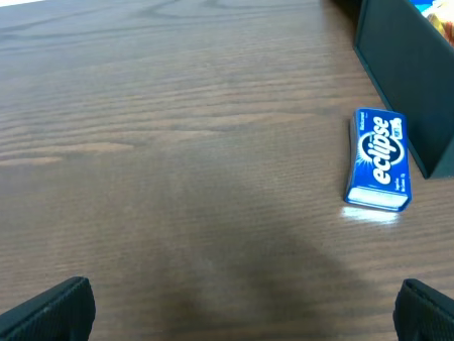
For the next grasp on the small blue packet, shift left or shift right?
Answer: For the small blue packet, it's right.
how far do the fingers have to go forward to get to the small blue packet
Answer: 11.7 cm along the approach axis.
